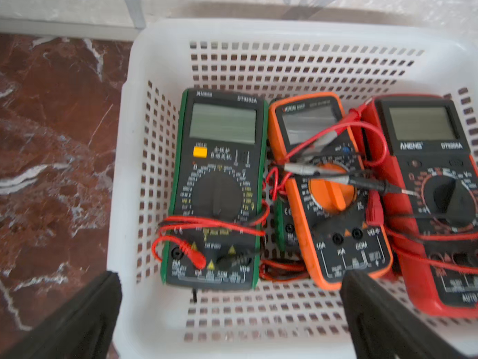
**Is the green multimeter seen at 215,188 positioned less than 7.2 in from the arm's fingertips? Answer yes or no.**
yes

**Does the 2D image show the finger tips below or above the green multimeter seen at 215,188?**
below

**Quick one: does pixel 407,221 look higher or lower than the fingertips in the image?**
higher

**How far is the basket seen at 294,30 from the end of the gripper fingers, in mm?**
215 mm

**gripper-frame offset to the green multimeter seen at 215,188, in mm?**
13 mm left, 31 mm down, 105 mm forward

